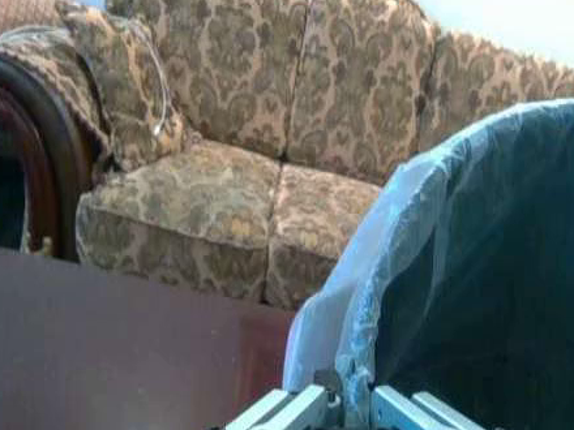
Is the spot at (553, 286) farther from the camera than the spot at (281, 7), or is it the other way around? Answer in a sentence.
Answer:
I think the spot at (281, 7).
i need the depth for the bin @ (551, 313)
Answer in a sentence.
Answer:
It's 285 millimetres away.
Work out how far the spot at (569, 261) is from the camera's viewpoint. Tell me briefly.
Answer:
268 millimetres or so.
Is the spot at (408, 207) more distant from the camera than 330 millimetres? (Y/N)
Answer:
N.
